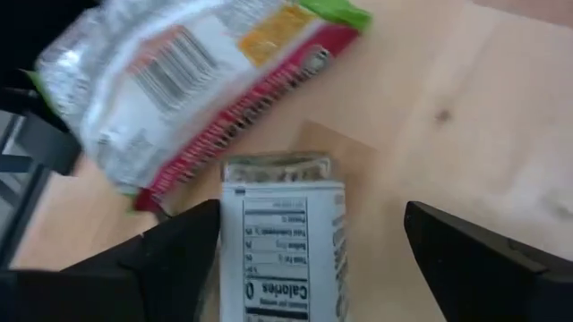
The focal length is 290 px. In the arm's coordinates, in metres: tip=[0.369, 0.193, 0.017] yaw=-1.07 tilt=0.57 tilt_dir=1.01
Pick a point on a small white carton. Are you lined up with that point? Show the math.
Small white carton: at (282, 237)
Going straight down, the gripper lands at: (315, 211)
Gap right in the image: about -0.007 m
Gap up in the image: about -0.007 m
Image right, in the arm's axes = (cos(yaw), sin(yaw)) = (cos(-1.07), sin(-1.07)) = (0.480, -0.877)
Image up, in the arm's axes = (-sin(yaw), cos(yaw)) = (0.877, 0.480)
Move = gap right * image right + gap up * image up = -0.007 * (0.480, -0.877) + (-0.007) * (0.877, 0.480) = (-0.009, 0.003) m
Goal = tip + move = (0.369, 0.193) + (-0.009, 0.003) = (0.360, 0.196) m
Distance to move = sqrt((-0.009)^2 + 0.003^2) = 0.009 m
Lined up (within 0.02 m)? 0.009 < 0.02, so yes
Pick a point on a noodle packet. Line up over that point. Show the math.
Noodle packet: at (193, 85)
Going straight down, the gripper lands at: (315, 211)
Gap right in the image: about -0.045 m
Gap up in the image: about 0.050 m
Image right, in the arm's axes = (cos(yaw), sin(yaw)) = (cos(-1.07), sin(-1.07)) = (0.480, -0.877)
Image up, in the arm's axes = (-sin(yaw), cos(yaw)) = (0.877, 0.480)
Move = gap right * image right + gap up * image up = -0.045 * (0.480, -0.877) + 0.050 * (0.877, 0.480) = (0.022, 0.063) m
Goal = tip + move = (0.369, 0.193) + (0.022, 0.063) = (0.391, 0.256) m
Distance to move = sqrt(0.022^2 + 0.063^2) = 0.067 m
Lined up before moving (within 0.02 m)? 0.067 >= 0.02, so no
